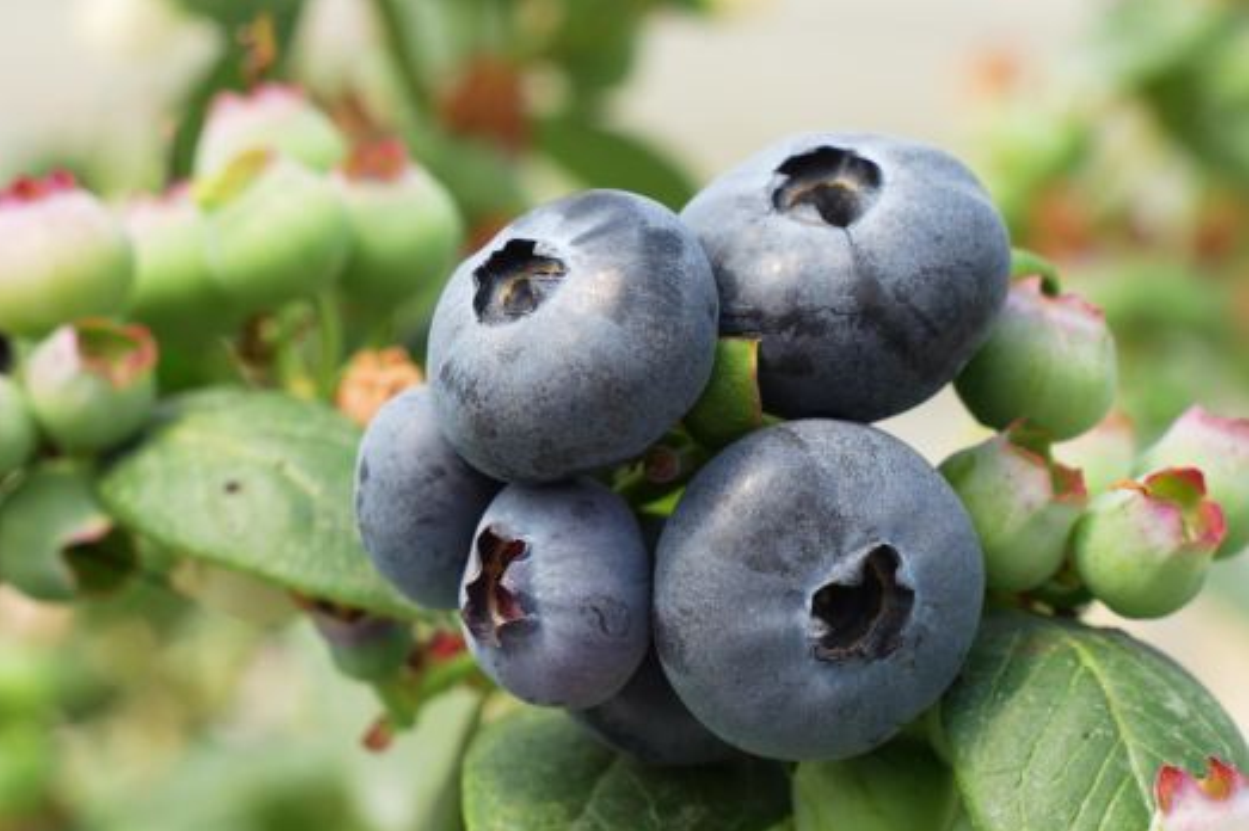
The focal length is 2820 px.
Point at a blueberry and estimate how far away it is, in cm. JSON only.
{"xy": [815, 591], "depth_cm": 13.1}
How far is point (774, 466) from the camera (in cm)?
13.1
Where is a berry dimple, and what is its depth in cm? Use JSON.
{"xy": [493, 588], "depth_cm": 13.6}
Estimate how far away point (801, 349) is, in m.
0.14
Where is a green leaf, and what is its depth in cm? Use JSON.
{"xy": [254, 493], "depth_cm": 16.0}
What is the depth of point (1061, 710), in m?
0.14
